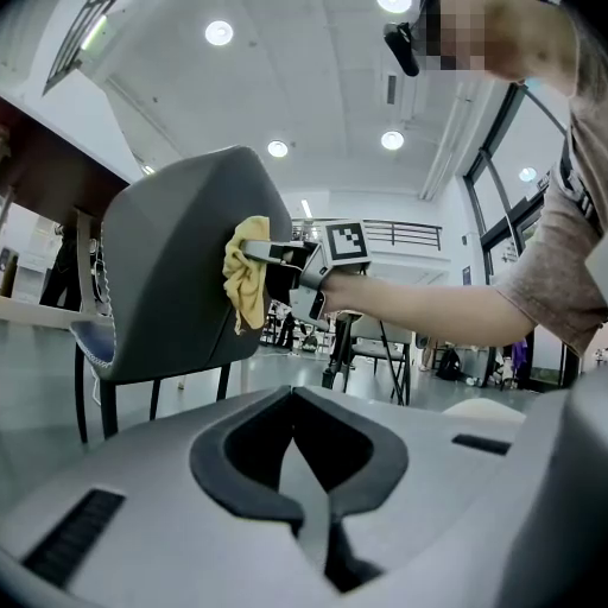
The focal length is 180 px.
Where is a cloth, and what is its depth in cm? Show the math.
Pixel: (248, 274)
Opposite edges: (223, 274), (265, 275)
Span in the image = sqrt((265 - 223)**2 + (275 - 274)**2) = 42 px
True span ~ 7.0 cm
Distance from the camera = focal length * true span / span in the image = 180 * 7.0 / 42 = 30.0 cm
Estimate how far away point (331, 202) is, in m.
5.151
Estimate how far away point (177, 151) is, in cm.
463.9
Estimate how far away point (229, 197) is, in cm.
25.7
